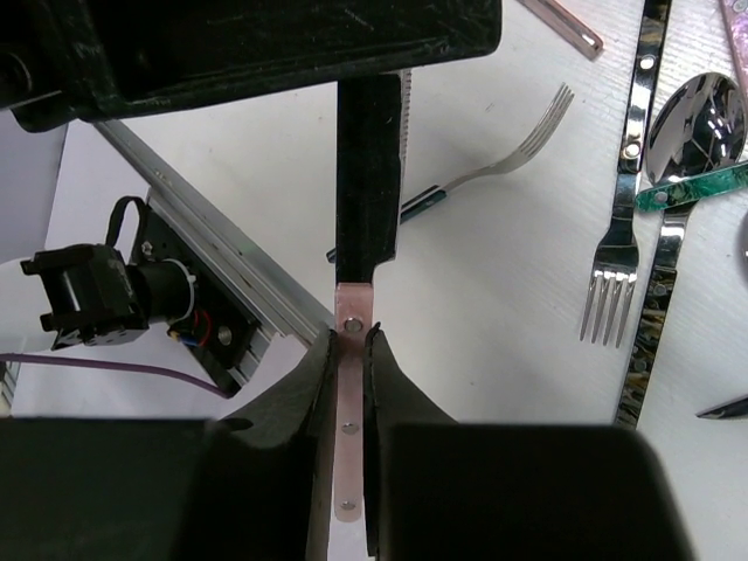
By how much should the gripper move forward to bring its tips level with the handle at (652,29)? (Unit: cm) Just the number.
17.9
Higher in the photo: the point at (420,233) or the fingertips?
the point at (420,233)
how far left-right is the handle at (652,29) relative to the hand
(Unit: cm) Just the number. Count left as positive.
-15.4
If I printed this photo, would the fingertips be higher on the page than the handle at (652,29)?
no
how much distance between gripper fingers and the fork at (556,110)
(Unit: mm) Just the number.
215
